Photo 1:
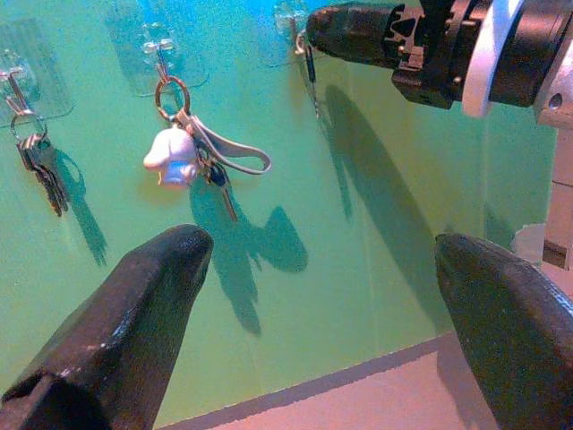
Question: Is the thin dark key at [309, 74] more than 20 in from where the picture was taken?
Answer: Nope

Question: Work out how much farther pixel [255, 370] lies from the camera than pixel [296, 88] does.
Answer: 2.9 in

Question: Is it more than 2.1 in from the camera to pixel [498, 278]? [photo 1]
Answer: Yep

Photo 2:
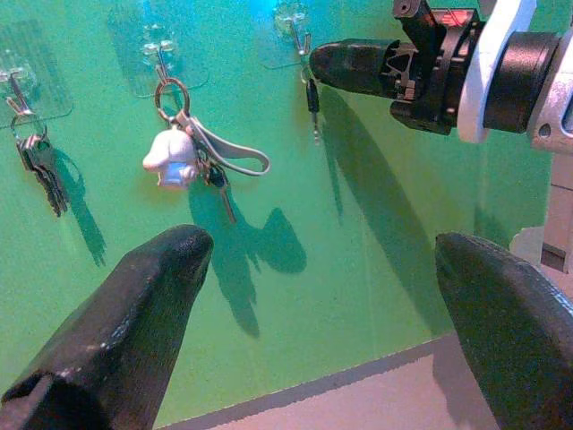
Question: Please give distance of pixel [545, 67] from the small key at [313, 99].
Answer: 5.5 in

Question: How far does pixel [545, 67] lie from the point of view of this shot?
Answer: 6.2 in

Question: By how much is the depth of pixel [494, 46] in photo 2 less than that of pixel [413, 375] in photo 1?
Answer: 9.3 in

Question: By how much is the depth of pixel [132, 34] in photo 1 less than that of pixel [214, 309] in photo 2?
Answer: 3.0 in

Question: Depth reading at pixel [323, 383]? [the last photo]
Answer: 14.3 in

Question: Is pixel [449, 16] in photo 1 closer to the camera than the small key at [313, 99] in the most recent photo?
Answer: Yep

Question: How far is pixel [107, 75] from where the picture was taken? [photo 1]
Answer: 9.0 in

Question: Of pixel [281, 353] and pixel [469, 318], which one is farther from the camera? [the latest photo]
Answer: Pixel [281, 353]

